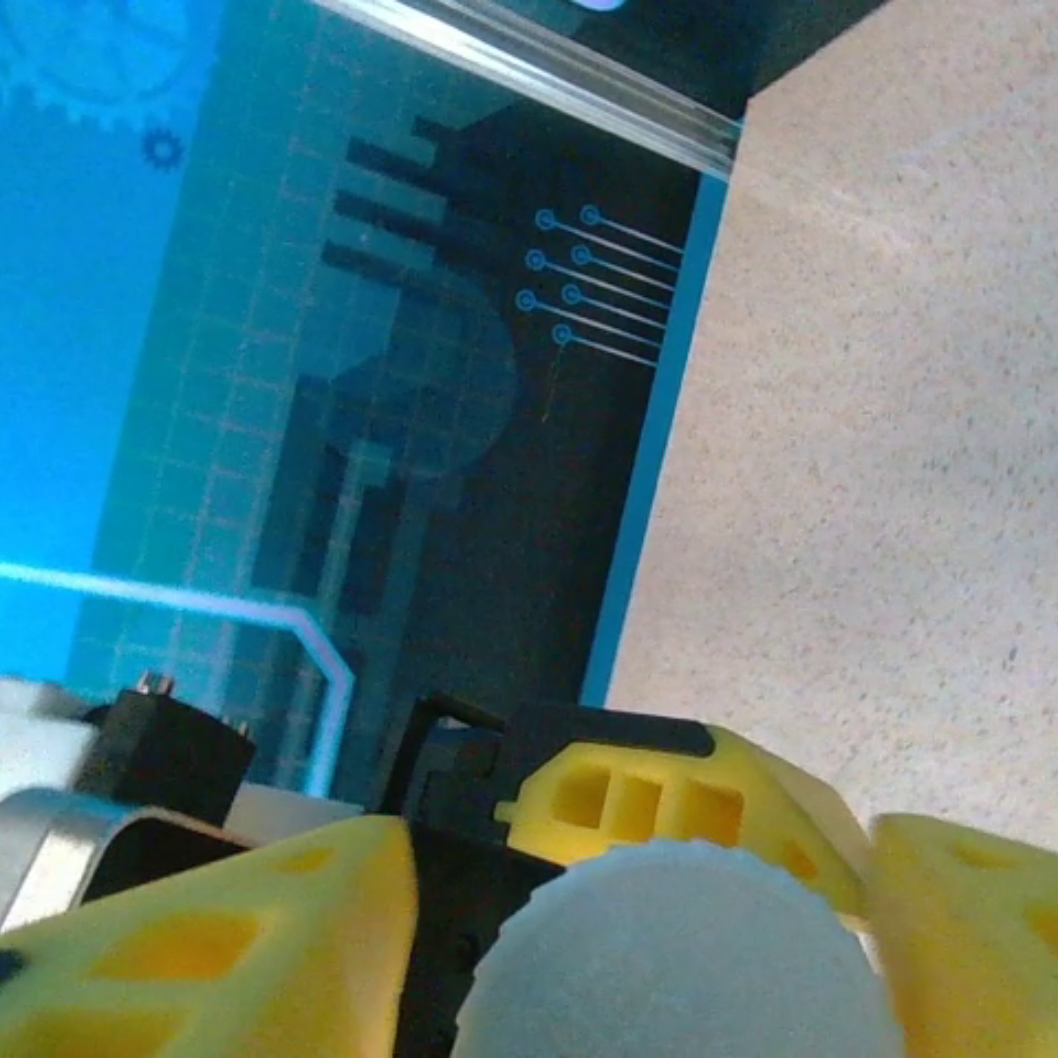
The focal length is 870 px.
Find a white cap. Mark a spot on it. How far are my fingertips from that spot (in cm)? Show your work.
Where the fingertips would meet: at (637, 858), depth ≈ 9.3 cm
White cap: at (662, 948), depth ≈ 7.8 cm
Ahead = object depth - fingertip depth = 7.8 - 9.3 = -1.5 cm
Right of the fingertips ≈ 0.2 cm
Down from the fingertips ≈ 0.3 cm
Total distance = sqrt(ahead^2 + right^2 + down^2) = sqrt((-1.5)^2 + 0.2^2 + 0.3^2) = 1.5 cm
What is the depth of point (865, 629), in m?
0.462
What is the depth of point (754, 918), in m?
0.079
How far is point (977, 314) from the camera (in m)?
0.438
